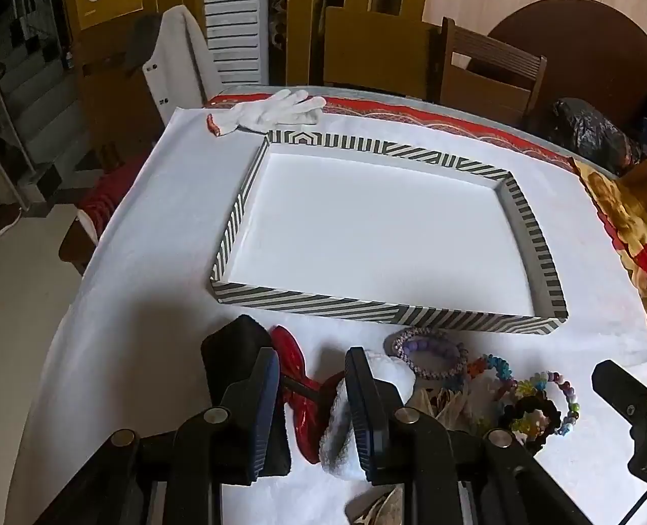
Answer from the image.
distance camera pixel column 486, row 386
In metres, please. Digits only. 0.224
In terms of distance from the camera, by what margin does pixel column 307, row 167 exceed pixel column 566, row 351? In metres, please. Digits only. 0.121
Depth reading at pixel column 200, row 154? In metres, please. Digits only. 0.385
